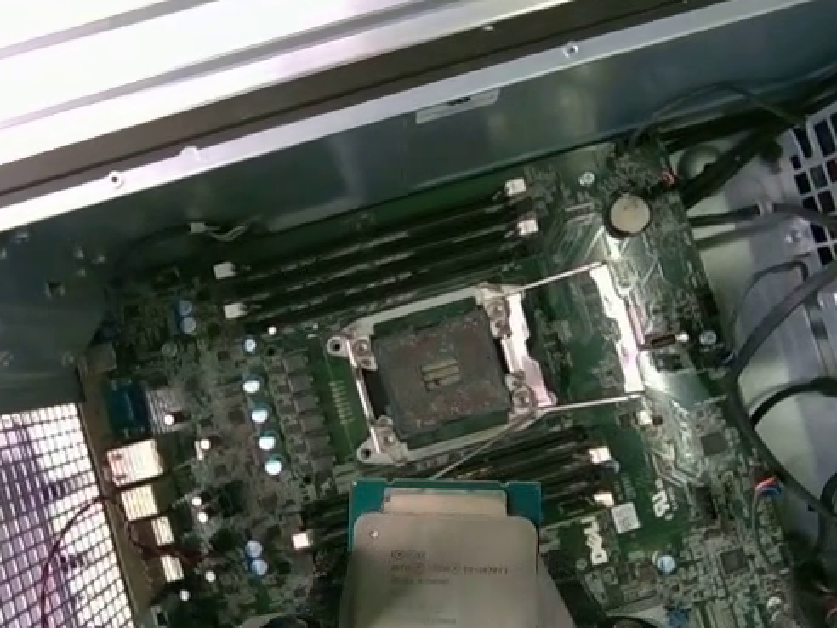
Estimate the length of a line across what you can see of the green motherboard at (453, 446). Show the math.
Actual span: about 29.1 cm
Opposite edges: (132, 517), (718, 388)
Apparent span = sqrt((718 - 132)^2 + (517 - 388)^2) = 600 px
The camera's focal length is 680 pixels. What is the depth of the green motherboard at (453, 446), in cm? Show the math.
Depth = focal length * actual span / apparent span = 680 * 29.1 / 600 = 33.0 cm
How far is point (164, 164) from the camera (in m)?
0.194
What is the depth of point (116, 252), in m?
0.292
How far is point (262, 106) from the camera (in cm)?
19.3
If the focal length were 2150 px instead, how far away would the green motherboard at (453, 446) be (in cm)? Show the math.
Depth = focal length * actual span / apparent span = 2150 * 29.1 / 600 = 104.3 cm
